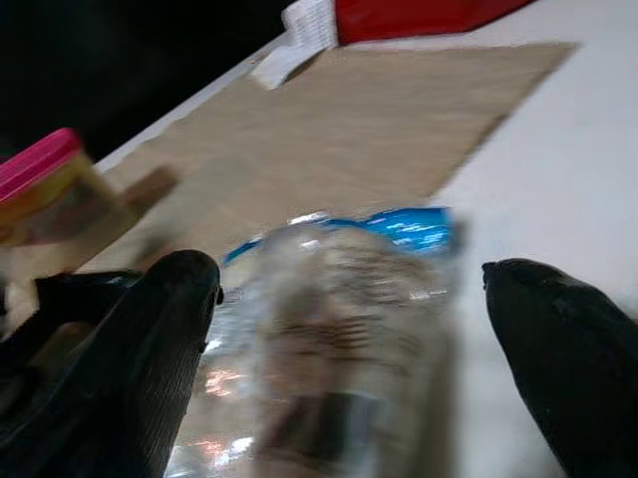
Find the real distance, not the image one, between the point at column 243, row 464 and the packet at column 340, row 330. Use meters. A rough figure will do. 0.04
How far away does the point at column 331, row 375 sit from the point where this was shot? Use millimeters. 106
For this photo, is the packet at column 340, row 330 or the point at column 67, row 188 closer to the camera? packet at column 340, row 330
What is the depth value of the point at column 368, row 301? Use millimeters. 118
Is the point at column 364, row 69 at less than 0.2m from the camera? no
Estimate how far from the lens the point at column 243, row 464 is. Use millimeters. 104
